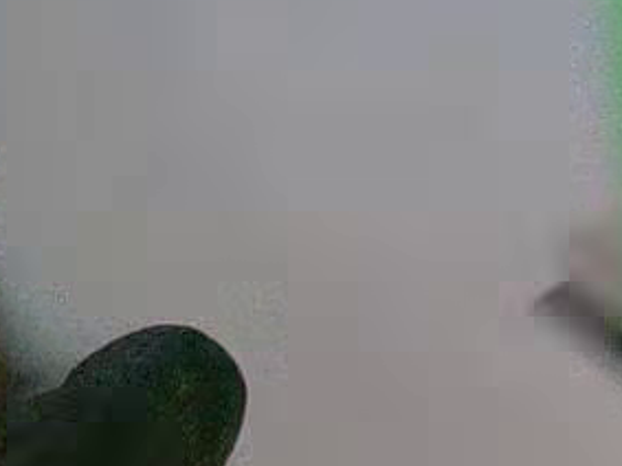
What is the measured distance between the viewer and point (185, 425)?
86 mm

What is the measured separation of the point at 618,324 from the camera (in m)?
0.382

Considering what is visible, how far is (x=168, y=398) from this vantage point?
8.5cm

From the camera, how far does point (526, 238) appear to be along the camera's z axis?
1.259 ft

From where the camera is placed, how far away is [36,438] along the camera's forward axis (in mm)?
75

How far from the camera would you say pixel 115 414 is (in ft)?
0.261
